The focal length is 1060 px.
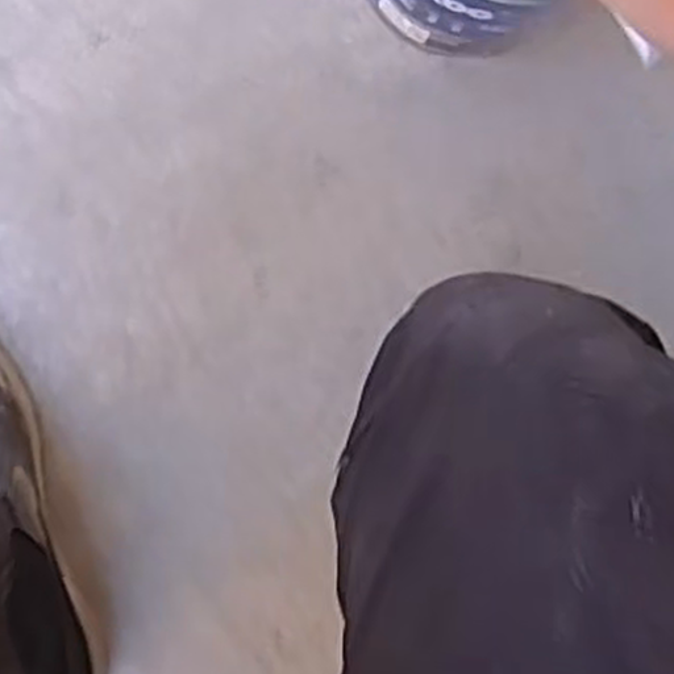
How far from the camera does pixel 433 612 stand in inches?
18.39

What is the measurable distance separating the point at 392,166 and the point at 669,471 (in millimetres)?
300

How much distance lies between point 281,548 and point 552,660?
0.979ft

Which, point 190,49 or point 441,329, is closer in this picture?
point 441,329

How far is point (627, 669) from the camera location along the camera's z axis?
0.43 metres

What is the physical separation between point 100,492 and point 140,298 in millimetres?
130

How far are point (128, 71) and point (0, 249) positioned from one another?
0.484 feet

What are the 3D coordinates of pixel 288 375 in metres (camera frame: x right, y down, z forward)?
(-0.033, 0.024, 0.711)

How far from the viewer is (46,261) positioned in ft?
2.28

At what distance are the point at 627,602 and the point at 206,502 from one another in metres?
0.34

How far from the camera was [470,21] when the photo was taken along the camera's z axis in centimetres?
61.6

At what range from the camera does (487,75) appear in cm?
69.1

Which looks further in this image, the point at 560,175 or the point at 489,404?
the point at 560,175

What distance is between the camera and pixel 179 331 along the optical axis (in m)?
0.70

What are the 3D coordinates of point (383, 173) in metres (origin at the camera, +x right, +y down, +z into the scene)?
(0.031, -0.110, 0.706)

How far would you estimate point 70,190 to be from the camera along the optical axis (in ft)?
2.27

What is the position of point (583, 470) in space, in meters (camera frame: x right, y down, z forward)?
(0.101, 0.053, 0.467)

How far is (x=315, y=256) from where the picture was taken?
70.6 cm

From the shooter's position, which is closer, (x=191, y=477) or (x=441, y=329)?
(x=441, y=329)

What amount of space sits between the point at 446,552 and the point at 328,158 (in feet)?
1.04

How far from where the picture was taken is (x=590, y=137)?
27.53 inches
